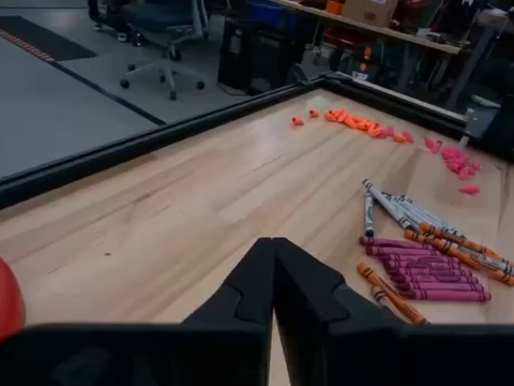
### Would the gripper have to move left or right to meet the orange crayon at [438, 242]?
Right, no doubt.

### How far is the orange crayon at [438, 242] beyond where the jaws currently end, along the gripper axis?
Roughly 231 millimetres ahead of the tips.

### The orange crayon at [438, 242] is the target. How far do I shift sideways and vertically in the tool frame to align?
Go 192 millimetres right and 116 millimetres down.

